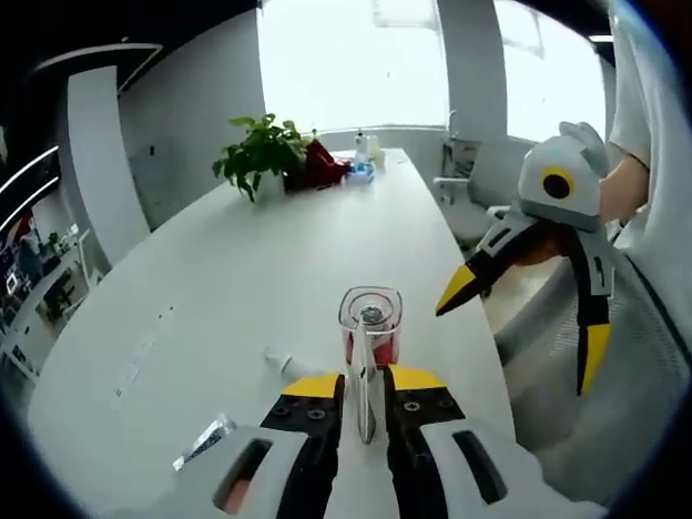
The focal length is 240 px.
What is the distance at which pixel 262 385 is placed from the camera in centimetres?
26.3

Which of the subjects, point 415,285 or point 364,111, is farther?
point 364,111

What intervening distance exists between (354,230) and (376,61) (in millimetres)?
2062

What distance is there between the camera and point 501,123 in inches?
65.42

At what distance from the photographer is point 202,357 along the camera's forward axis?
298mm

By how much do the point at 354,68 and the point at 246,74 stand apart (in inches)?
43.24

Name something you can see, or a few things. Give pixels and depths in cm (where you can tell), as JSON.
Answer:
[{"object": "windows", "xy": [355, 56]}, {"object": "white table", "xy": [266, 272], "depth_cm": 47.2}]

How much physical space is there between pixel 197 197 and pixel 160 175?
73.5 centimetres

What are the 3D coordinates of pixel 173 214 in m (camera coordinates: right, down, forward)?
(-2.394, -0.625, 2.578)

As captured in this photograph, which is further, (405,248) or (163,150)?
(163,150)

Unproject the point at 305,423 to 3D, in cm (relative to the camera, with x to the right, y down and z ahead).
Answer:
(-1.3, 5.2, 6.1)

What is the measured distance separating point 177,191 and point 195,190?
12.59 inches

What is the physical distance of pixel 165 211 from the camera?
254.6 cm

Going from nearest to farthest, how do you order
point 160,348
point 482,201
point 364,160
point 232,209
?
point 160,348 < point 232,209 < point 364,160 < point 482,201

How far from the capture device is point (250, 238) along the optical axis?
608mm

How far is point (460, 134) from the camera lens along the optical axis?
1.806m

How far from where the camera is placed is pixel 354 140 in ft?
6.772

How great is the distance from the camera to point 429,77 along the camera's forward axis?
161.5 centimetres
